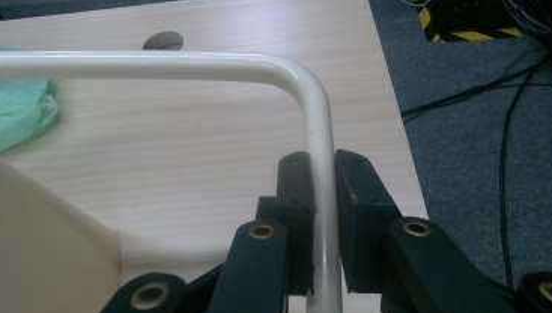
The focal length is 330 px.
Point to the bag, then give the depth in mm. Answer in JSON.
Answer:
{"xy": [9, 112], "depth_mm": 324}

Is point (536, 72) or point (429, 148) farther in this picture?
point (536, 72)

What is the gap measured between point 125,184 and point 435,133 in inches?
36.84

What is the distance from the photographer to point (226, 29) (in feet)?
1.304

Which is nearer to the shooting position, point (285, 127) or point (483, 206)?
point (285, 127)

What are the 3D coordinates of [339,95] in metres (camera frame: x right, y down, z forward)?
(0.064, -0.061, 0.325)

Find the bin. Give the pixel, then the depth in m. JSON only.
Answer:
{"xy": [32, 250], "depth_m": 0.185}

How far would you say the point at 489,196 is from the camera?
34.27 inches

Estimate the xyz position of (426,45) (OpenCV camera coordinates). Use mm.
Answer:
(551, -405, 1163)

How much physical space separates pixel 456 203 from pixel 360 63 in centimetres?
70.8

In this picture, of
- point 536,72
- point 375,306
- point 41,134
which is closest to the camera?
point 375,306

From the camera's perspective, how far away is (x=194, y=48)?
393 mm

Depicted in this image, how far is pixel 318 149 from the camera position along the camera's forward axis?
10.1cm

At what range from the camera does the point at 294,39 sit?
374mm

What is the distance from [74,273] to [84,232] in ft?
0.095

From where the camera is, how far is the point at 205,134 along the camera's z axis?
32.2cm

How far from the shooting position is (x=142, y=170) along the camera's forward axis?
0.311 meters

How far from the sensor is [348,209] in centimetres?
8.0

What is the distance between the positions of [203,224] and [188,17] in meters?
0.277
